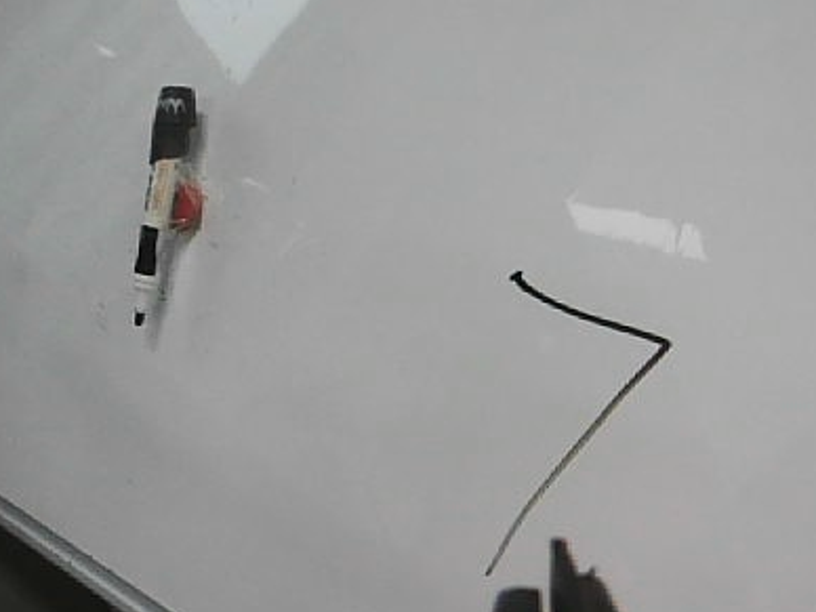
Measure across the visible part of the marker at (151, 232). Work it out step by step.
Physical span ≈ 14.5 cm
Edge pixels: (134, 322), (181, 87)
Apparent span = √((181 - 134)² + (322 - 87)²) = 240 px
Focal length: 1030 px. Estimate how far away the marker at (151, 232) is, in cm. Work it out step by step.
Distance = focal length · physical span / apparent span = 1030 · 14.5 / 240 = 62.2 cm
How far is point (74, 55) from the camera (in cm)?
70.1
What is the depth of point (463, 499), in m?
0.499
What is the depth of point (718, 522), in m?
0.425
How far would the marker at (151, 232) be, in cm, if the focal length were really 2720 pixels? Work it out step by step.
Distance = focal length · physical span / apparent span = 2720 · 14.5 / 240 = 164.3 cm
